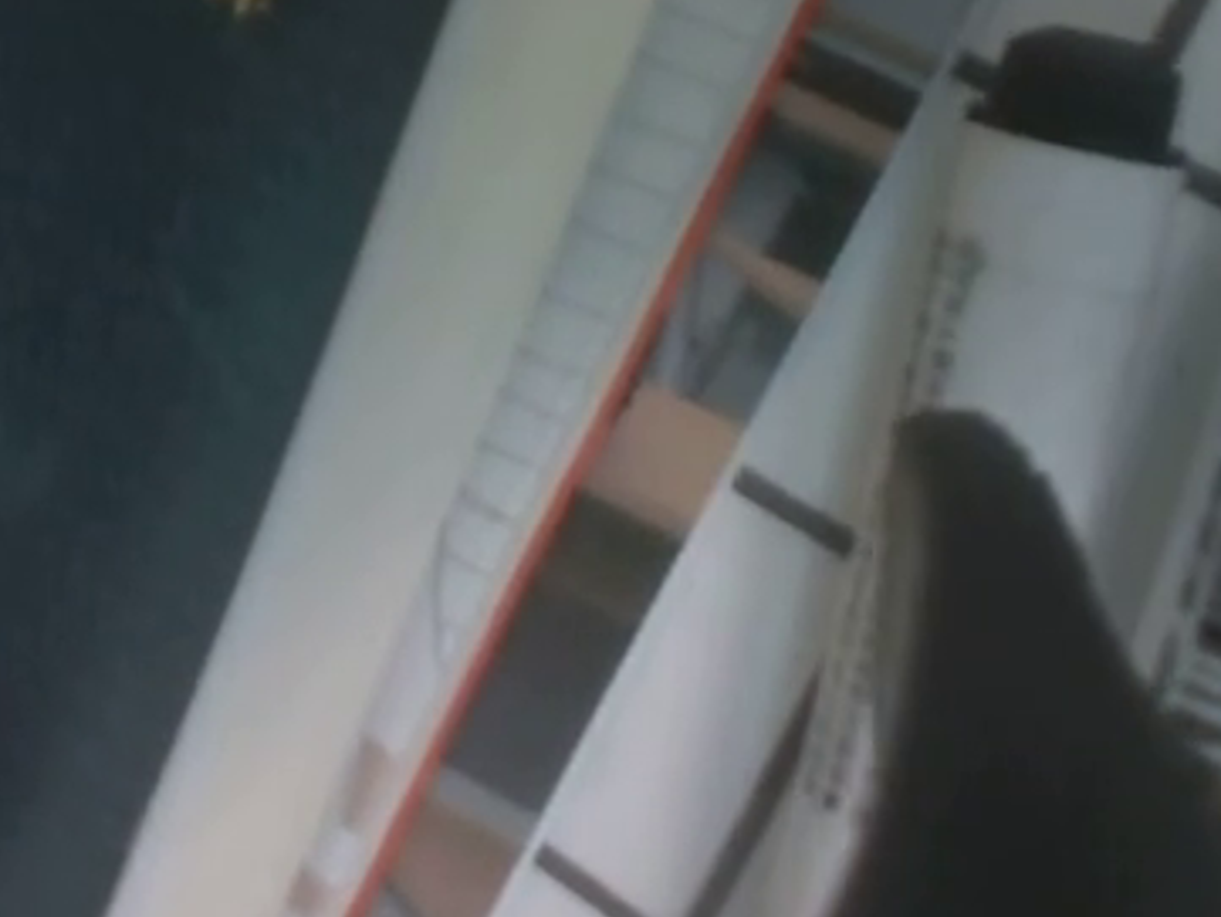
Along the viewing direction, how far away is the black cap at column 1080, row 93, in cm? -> 15.1 centimeters
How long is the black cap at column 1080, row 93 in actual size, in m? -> 0.013 meters
